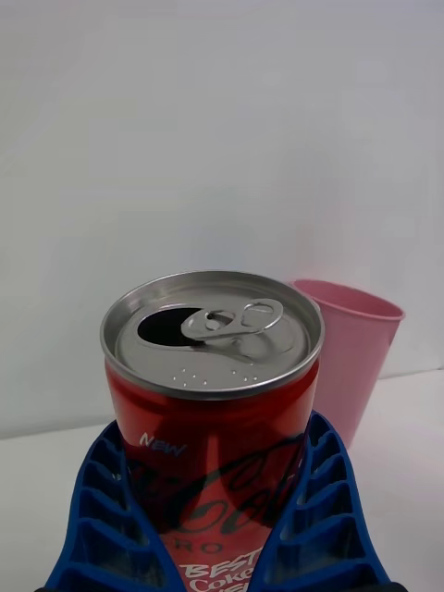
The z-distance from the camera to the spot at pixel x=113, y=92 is 378 mm.
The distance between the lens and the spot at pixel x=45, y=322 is 424 mm.
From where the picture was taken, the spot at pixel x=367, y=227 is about 615 mm away.
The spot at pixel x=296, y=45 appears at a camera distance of 452 mm.
